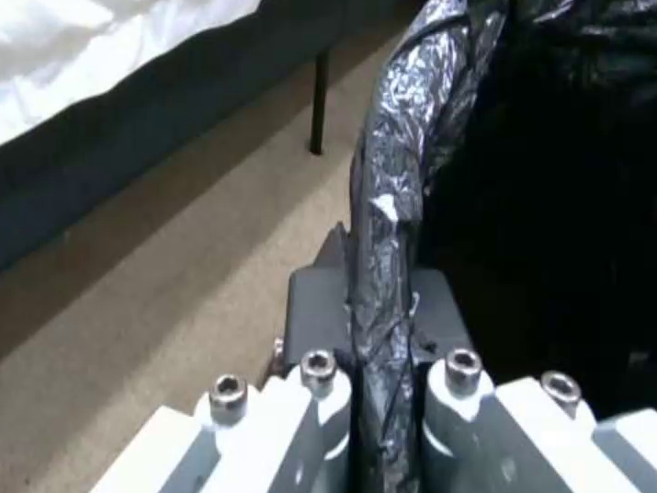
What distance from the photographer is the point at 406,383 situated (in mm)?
93

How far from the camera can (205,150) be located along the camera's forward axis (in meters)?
0.92

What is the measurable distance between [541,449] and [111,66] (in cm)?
41.3

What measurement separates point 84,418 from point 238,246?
0.31m

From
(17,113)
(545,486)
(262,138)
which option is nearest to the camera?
(545,486)

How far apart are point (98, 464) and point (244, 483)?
1.747ft

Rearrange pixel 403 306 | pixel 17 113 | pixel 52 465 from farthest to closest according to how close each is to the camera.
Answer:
pixel 52 465 > pixel 17 113 > pixel 403 306

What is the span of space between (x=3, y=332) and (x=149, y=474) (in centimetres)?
67.1

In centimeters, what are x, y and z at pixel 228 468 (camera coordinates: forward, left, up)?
(7.1, 1.6, -2.7)

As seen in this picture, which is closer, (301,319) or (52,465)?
(301,319)

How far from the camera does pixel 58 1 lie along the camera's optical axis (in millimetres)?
327

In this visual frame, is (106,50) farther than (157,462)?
Yes

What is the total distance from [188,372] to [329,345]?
0.55 m

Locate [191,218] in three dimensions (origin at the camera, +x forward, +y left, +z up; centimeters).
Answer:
(78.9, 24.2, 3.7)

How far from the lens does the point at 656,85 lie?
0.15 meters

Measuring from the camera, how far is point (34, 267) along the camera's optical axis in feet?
2.21

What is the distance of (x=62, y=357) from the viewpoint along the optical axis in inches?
23.00

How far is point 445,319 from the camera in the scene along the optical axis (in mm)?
106

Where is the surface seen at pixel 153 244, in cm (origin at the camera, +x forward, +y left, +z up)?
(73.8, 29.0, 0.3)

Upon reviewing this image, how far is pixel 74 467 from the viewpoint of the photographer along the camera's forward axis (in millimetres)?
501

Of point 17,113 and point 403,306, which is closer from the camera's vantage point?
point 403,306

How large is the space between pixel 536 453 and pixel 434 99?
0.07m

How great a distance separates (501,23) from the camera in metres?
0.14
